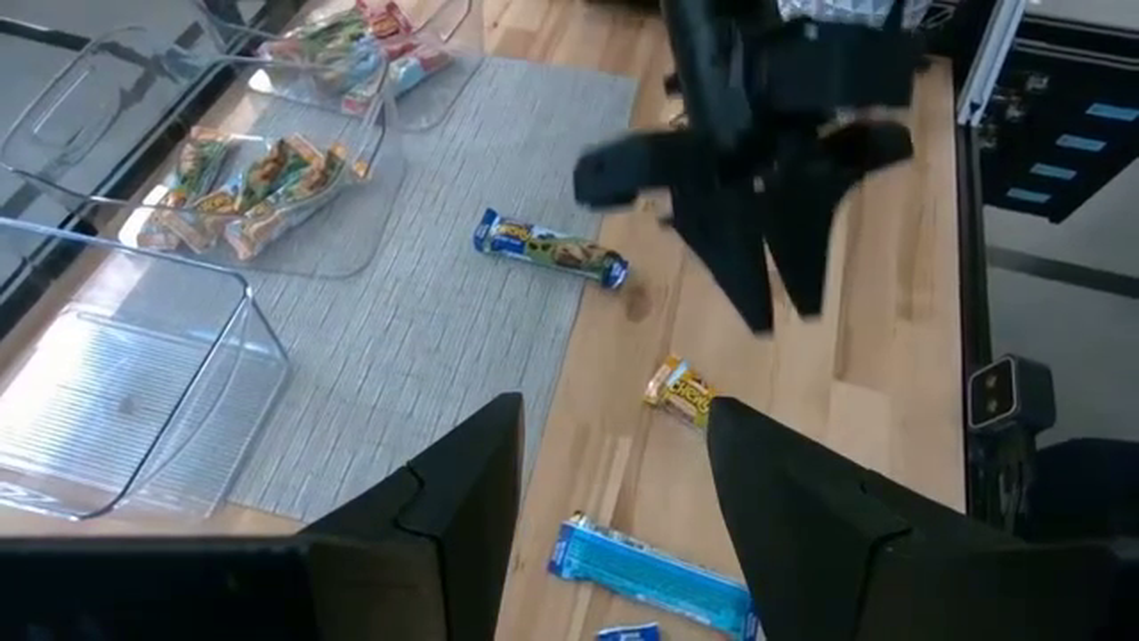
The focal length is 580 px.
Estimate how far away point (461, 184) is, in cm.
52.9
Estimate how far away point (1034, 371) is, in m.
0.386
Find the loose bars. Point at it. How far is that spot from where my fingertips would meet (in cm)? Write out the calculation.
Where the fingertips would meet: pixel (626, 426), depth ≈ 11.0 cm
Loose bars: pixel (645, 574), depth ≈ 35.6 cm
Ahead = object depth - fingertip depth = 35.6 - 11.0 = 24.6 cm
Right of the fingertips ≈ 3.4 cm
Down from the fingertips ≈ 13.5 cm
Total distance = √(ahead² + right² + down²) = √(24.6² + 3.4² + 13.5²) = 28.3 cm
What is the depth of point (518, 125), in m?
0.567
